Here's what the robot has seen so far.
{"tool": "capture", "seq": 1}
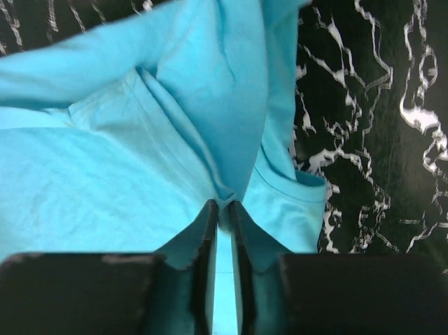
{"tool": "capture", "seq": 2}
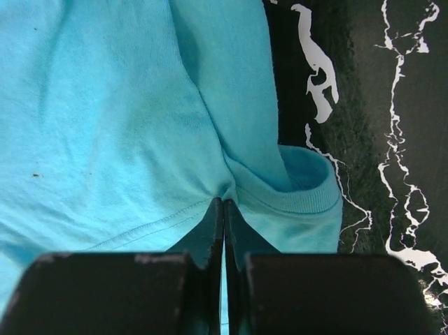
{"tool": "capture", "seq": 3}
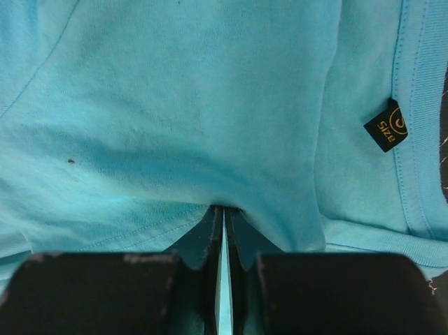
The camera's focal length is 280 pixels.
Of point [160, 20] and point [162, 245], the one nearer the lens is point [160, 20].
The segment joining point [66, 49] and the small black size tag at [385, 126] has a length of 145 mm.
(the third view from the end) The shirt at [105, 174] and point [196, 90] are 169 mm apart.
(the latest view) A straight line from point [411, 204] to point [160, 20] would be 151 mm long.
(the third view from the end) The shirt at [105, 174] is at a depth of 314 mm.
